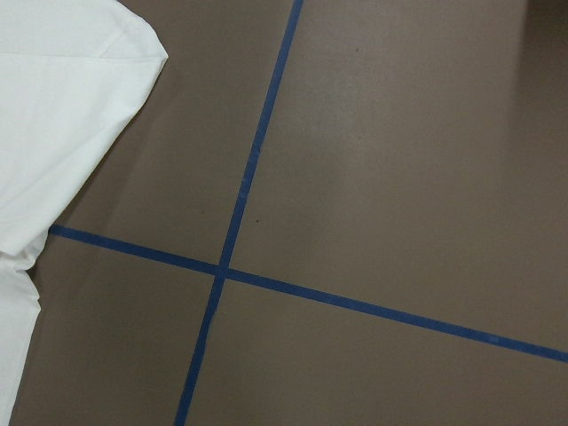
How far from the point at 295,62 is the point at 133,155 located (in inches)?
7.65

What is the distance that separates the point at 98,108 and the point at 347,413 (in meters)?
0.383

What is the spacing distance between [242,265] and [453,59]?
1.054ft

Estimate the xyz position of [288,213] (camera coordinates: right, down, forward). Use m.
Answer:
(0.004, 0.002, 0.412)

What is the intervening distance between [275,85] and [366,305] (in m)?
0.244

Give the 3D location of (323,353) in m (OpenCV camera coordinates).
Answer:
(0.037, 0.136, 0.395)

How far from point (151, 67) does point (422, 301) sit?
36.3 cm

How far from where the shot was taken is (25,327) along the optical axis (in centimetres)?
37.3

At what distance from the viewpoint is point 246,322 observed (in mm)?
393

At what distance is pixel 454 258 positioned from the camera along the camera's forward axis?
419 mm

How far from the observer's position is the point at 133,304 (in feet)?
1.268

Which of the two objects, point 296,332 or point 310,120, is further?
point 310,120

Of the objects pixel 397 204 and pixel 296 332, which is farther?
pixel 397 204

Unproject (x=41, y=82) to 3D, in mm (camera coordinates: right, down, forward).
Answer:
(-244, -129, 411)

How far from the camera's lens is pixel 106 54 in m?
0.420

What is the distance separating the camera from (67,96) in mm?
410

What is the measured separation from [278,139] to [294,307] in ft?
0.556

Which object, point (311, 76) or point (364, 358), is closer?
point (364, 358)

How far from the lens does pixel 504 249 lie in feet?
1.392

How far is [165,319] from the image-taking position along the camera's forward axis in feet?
1.269

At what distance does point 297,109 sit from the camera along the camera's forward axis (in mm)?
429
